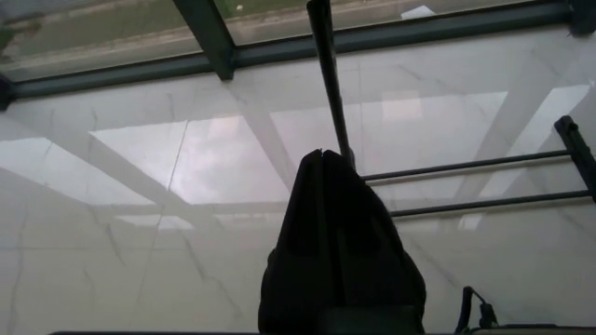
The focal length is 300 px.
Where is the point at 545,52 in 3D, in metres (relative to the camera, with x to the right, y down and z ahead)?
(0.969, -0.444, 1.164)

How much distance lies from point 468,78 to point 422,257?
2.409 feet

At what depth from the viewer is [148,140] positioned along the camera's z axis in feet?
4.445

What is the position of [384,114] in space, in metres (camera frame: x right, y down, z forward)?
(0.348, -0.204, 1.181)

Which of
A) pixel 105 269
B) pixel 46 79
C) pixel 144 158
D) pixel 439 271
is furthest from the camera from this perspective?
pixel 46 79

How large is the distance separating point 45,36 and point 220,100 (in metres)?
0.921

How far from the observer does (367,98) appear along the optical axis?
4.054 ft

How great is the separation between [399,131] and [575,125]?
534mm

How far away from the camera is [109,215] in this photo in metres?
1.204

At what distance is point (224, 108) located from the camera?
136.2 cm

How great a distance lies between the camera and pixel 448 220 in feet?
3.116

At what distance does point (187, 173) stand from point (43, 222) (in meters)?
0.650

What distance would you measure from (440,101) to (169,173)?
1103 mm

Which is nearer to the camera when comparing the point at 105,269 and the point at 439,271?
the point at 439,271

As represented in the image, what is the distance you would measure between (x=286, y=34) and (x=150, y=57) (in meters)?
0.708

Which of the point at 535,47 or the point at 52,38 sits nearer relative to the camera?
the point at 535,47

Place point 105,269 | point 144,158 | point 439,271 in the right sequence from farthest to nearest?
1. point 144,158
2. point 105,269
3. point 439,271

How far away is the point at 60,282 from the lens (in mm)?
1106

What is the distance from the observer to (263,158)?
3.914ft

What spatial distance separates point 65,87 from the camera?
1.630m

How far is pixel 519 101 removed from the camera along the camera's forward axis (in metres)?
1.090

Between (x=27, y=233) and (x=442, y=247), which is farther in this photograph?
(x=27, y=233)

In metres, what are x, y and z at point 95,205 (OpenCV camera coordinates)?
(-0.817, 0.156, 1.241)
